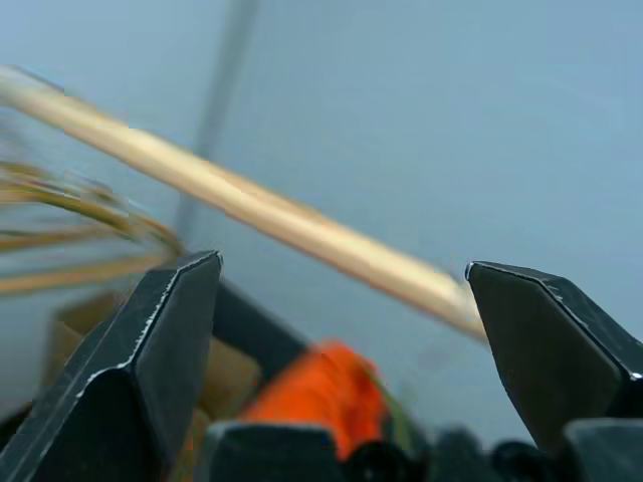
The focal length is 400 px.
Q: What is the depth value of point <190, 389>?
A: Depth: 7.6 cm.
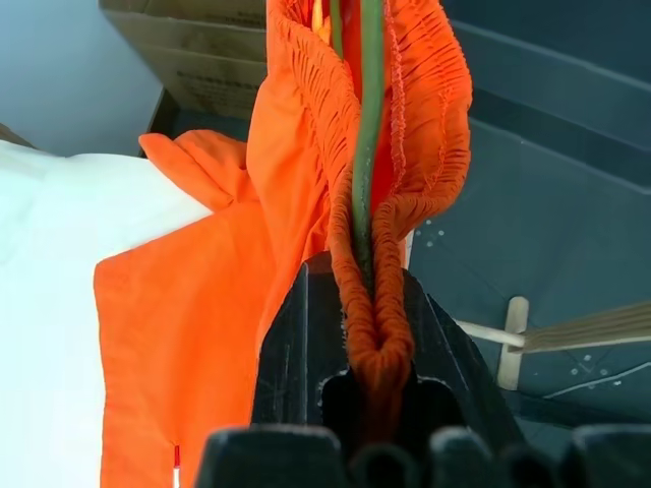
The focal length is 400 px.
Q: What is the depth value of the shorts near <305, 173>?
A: Depth: 14.8 cm.
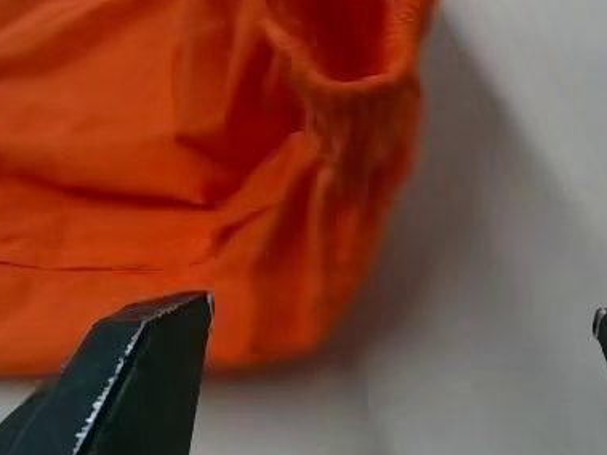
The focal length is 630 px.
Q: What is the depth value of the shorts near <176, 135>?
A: Depth: 21.7 cm.
